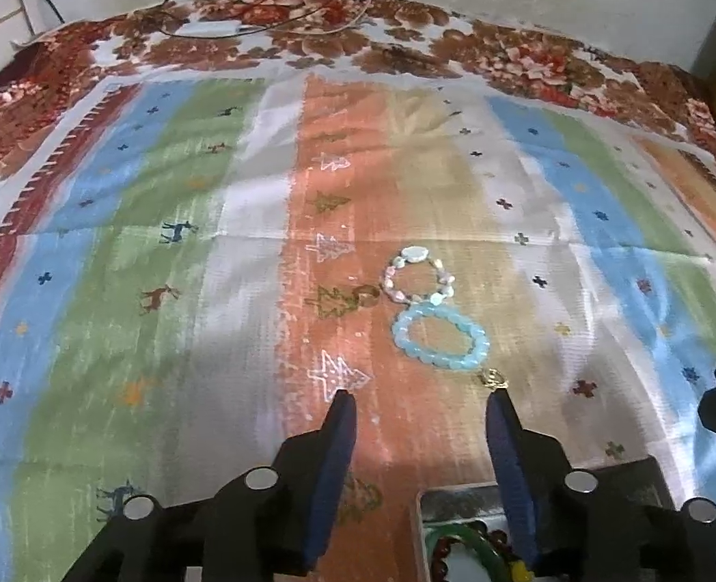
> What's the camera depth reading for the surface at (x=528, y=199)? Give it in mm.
453
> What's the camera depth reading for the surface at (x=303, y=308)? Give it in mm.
319
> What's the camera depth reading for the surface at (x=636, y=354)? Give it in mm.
312
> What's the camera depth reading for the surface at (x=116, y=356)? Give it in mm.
270
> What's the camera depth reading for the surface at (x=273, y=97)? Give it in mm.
565
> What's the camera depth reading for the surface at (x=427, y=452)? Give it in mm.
249
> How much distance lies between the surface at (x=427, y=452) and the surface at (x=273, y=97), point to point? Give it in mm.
527
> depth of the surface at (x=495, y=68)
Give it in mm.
778
